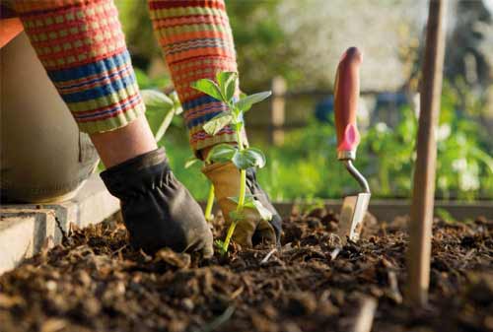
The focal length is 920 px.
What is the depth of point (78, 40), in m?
1.076
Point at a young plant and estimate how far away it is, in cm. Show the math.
Location: (231, 151)
Edge pixels: (225, 72), (227, 251)
Size in pixels = √((227 - 225)² + (251 - 72)²) = 179 px
Actual size ≈ 23.4 cm
Depth = focal length × actual size / size in pixels = 920 × 23.4 / 179 = 120.3 cm
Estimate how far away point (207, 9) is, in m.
1.344
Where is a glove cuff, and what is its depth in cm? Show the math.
Location: (137, 174)
Edge pixels: (106, 186), (167, 162)
Size in pixels = √((167 - 106)² + (186 - 162)²) = 66 px
Actual size ≈ 7.9 cm
Depth = focal length × actual size / size in pixels = 920 × 7.9 / 66 = 110.1 cm
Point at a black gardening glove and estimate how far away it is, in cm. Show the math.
Location: (158, 206)
Edge pixels: (119, 164), (204, 256)
Size in pixels = √((204 - 119)² + (256 - 164)²) = 125 px
Actual size ≈ 15.4 cm
Depth = focal length × actual size / size in pixels = 920 × 15.4 / 125 = 113.3 cm
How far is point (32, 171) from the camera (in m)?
1.343
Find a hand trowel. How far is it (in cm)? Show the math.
Location: (350, 142)
Edge pixels: (346, 51), (354, 240)
Size in pixels = √((354 - 346)² + (240 - 51)²) = 189 px
Actual size ≈ 27.3 cm
Depth = focal length × actual size / size in pixels = 920 × 27.3 / 189 = 132.9 cm
